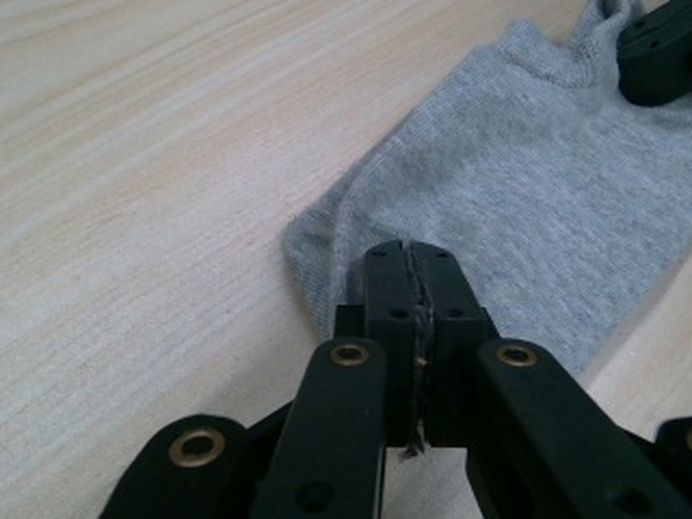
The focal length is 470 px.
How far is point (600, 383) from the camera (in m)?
0.11
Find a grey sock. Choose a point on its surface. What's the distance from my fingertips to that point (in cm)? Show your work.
Where the fingertips would meet: at (405, 290), depth ≈ 11.4 cm
Grey sock: at (561, 182), depth ≈ 13.5 cm
Forward = object depth - fingertip depth = 13.5 - 11.4 = 2.1 cm
Right of the fingertips ≈ 4.7 cm
Down from the fingertips ≈ -3.0 cm
Total distance = sqrt(forward^2 + right^2 + down^2) = sqrt(2.1^2 + 4.7^2 + (-3.0)^2) = 6.0 cm
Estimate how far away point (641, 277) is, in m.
0.12
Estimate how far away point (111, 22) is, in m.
0.15
